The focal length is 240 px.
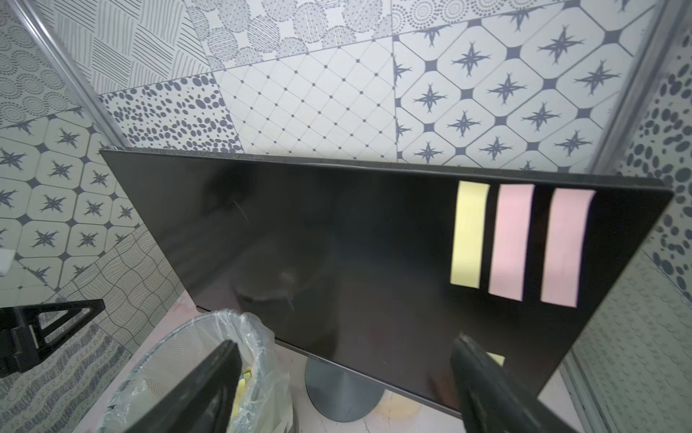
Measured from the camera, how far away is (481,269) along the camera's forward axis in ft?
0.590

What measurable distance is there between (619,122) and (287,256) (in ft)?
1.975

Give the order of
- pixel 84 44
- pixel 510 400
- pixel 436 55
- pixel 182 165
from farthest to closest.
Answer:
1. pixel 84 44
2. pixel 436 55
3. pixel 182 165
4. pixel 510 400

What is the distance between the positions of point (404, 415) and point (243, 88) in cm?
75.7

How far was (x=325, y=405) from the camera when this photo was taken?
53.1 cm

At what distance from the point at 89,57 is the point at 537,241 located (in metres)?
0.976

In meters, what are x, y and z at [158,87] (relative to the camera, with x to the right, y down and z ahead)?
(-0.471, -0.295, 0.617)

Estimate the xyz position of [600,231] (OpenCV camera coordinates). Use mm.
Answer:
(173, 13, 162)

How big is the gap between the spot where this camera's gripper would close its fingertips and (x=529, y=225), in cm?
15.7

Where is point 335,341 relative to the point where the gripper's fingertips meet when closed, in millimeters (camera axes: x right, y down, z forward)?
(-12, 141, 289)

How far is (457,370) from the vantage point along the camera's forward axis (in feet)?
0.296

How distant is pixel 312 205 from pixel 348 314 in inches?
6.43

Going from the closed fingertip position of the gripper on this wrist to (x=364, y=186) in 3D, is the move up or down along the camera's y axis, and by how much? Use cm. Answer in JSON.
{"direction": "up", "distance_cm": 7.2}

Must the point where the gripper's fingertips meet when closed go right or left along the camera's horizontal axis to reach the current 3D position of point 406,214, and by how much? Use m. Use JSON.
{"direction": "right", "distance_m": 0.056}

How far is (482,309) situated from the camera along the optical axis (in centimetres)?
23.5

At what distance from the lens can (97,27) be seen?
1.853ft

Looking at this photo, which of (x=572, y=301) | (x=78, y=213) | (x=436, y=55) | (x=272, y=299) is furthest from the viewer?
(x=78, y=213)

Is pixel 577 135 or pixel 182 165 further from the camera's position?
pixel 577 135

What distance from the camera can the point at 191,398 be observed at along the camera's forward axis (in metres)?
0.066

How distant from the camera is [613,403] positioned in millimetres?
477

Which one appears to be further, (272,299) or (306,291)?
(272,299)

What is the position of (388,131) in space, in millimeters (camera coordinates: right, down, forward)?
(104, -169, 547)

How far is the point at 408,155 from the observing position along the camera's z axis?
56.8 cm

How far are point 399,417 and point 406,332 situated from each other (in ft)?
1.073

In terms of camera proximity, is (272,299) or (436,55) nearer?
(272,299)

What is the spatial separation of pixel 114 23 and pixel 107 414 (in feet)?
2.377

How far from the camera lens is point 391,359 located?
0.349 meters
